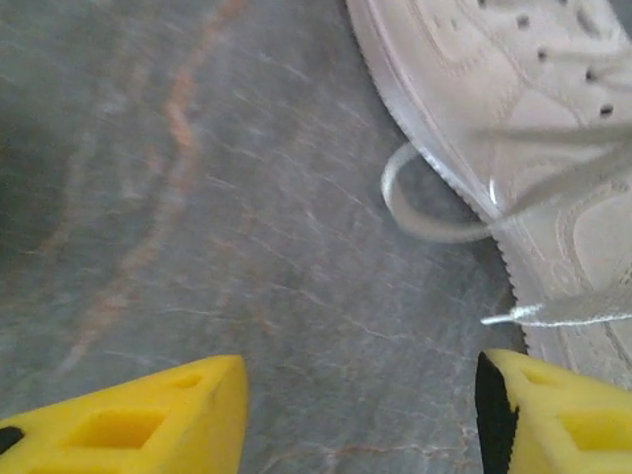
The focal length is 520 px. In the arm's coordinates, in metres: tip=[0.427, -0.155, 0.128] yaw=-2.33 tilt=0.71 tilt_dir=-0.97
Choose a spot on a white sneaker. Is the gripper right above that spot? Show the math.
White sneaker: pixel (626, 191)
Spot straight below the gripper: (311, 343)
Gap right in the image ≈ 0.077 m
Gap up in the image ≈ 0.042 m
Image right, in the arm's axes = (cos(yaw), sin(yaw)) = (cos(-2.33), sin(-2.33)) = (-0.688, -0.725)
Image up, in the arm's axes = (-sin(yaw), cos(yaw)) = (0.725, -0.688)
Move = gap right × image right + gap up × image up = 0.077 × (-0.688, -0.725) + 0.042 × (0.725, -0.688) = (-0.023, -0.085) m
New position = tip + move = (0.427, -0.155) + (-0.023, -0.085) = (0.404, -0.240) m
Distance to move = √((-0.023)² + (-0.085)²) = 0.088 m
Lined up (within 0.02 m)? 0.088 ≥ 0.02, so no
